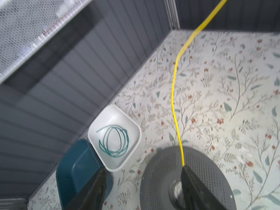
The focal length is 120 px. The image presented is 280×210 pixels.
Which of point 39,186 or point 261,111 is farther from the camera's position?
point 39,186

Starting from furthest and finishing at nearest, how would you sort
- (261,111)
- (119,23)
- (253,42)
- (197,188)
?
1. (119,23)
2. (253,42)
3. (261,111)
4. (197,188)

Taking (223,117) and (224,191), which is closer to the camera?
(224,191)

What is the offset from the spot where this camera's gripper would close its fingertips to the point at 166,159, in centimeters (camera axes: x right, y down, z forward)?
(6.8, 8.0, 21.0)

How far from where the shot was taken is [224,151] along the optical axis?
30.9 centimetres

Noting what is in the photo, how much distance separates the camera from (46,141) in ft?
1.795

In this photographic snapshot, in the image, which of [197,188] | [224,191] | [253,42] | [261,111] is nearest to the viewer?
[197,188]

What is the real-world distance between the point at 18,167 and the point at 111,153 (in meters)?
0.416

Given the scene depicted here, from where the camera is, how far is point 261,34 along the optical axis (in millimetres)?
423

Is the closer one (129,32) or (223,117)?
(223,117)

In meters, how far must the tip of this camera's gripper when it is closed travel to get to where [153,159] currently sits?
0.245

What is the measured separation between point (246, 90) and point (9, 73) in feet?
2.150

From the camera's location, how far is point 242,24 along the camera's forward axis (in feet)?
1.642

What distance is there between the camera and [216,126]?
0.347 m

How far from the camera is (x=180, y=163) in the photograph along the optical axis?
285 mm

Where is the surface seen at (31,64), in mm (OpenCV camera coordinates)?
(-371, -129, 417)

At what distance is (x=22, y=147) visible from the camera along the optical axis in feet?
1.627

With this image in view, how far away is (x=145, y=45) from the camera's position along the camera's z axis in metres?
0.677

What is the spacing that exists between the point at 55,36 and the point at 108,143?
41.7 cm

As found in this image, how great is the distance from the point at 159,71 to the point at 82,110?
419 mm

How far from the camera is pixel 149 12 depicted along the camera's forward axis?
614 mm

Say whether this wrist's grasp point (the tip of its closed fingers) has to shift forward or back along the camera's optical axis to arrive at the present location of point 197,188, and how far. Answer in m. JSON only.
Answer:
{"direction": "back", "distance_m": 0.025}

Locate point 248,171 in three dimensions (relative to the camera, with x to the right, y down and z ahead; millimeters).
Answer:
(257, 148, 270)

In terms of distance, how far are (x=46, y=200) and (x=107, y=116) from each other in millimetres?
412

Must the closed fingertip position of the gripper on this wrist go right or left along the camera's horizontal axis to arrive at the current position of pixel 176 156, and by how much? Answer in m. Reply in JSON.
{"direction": "right", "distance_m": 0.091}

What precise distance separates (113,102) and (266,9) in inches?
28.05

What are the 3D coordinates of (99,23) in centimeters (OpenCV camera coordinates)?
(-16.6, -31.5, 49.5)
